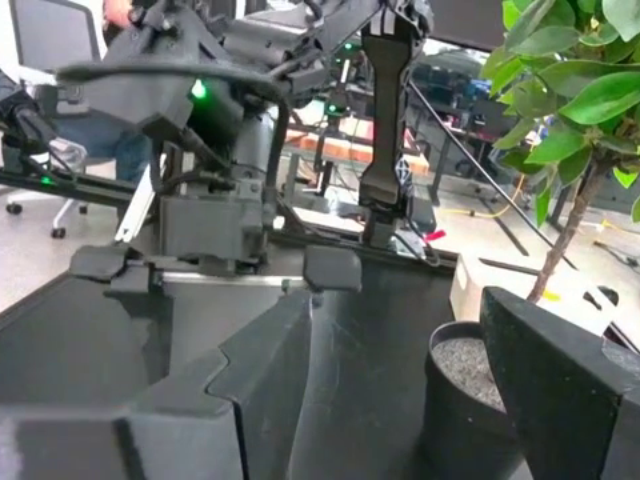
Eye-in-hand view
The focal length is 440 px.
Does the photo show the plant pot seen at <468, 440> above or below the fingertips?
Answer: Below.
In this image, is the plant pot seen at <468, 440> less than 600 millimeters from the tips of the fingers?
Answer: Yes.
